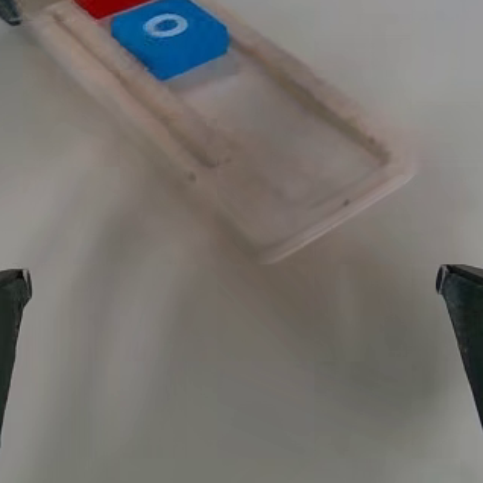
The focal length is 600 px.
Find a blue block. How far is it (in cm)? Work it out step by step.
Location: (167, 34)
Endpoints: (132, 52), (212, 16)
Apparent span = sqrt((212 - 132)^2 + (52 - 16)^2) = 88 px
Actual span: about 3.6 cm
Distance = focal length * actual span / apparent span = 600 * 3.6 / 88 = 24.5 cm
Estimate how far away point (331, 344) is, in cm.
16.0
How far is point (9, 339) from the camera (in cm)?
9.6
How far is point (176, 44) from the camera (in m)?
0.227
